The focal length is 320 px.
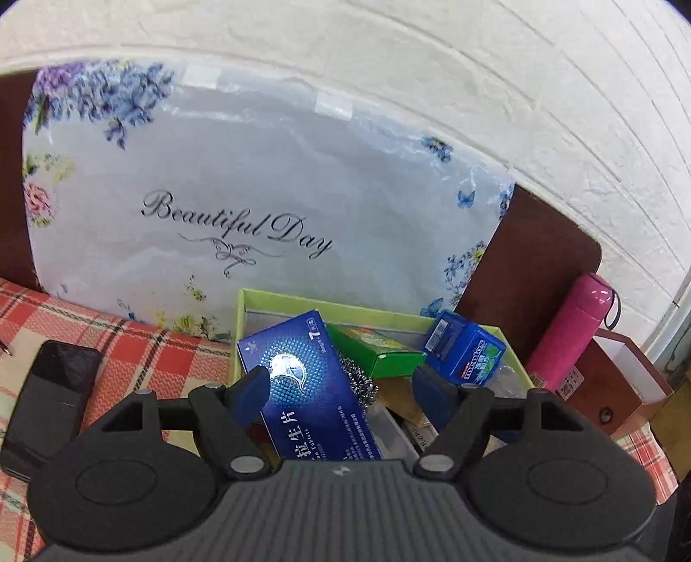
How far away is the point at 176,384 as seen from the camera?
0.823 ft

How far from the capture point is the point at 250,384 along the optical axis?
0.12 metres

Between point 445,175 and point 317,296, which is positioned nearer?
point 445,175

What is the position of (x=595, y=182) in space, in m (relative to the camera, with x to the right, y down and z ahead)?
(0.320, -0.138, 0.293)

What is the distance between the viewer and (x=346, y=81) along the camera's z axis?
0.22 m

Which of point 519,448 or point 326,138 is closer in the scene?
point 519,448

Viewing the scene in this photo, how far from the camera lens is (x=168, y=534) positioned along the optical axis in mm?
36

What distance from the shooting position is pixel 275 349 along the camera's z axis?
18.9cm

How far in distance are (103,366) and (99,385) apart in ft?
0.07

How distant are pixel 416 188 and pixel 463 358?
149 mm

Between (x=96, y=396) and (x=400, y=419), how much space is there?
0.26 m

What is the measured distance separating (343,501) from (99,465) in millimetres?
53

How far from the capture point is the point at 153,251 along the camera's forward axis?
0.854 feet

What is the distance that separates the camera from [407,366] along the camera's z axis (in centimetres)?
23.6

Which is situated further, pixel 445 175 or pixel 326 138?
pixel 445 175

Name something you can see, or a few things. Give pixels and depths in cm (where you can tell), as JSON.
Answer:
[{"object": "blue tablet box", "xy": [311, 389], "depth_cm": 18.1}, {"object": "lime-green open box", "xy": [302, 303]}, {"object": "green carton", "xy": [376, 350], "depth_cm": 22.0}, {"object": "bagged floral pillow", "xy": [259, 195], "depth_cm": 24.7}, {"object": "blue mint box", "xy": [467, 350], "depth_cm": 25.2}, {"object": "black phone", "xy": [48, 402]}]

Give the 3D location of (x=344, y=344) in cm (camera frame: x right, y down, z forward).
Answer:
(0.3, 3.9, 23.8)

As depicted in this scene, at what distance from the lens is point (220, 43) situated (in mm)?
189
